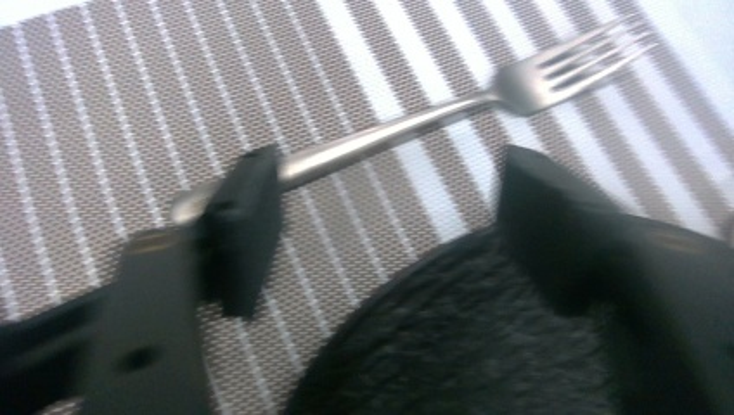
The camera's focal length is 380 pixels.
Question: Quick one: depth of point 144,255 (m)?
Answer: 0.072 m

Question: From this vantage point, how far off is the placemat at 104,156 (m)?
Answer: 0.133 m

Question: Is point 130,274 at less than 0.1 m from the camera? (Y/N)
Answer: Y

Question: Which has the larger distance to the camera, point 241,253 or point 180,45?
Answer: point 180,45

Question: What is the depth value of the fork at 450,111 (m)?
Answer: 0.150 m

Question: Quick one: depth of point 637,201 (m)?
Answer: 0.146 m

